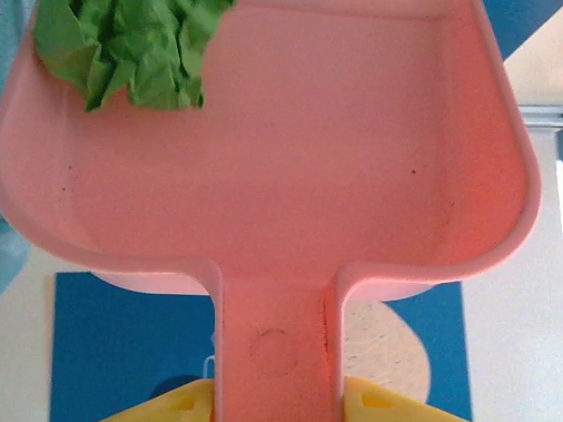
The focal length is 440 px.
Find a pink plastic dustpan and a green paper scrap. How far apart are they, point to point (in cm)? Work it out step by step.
Pink plastic dustpan: pixel (355, 159), depth ≈ 14.3 cm
Green paper scrap: pixel (110, 31), depth ≈ 13.7 cm
Offset in the image plane ≈ 8.8 cm
Depth offset = 14.3 - 13.7 = 0.6 cm
Total distance = sqrt(offset in the image plane^2 + depth offset^2) = sqrt(8.8^2 + 0.6^2) = 8.8 cm
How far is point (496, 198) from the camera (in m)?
0.122
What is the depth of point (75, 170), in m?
0.134
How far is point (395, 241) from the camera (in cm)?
13.4
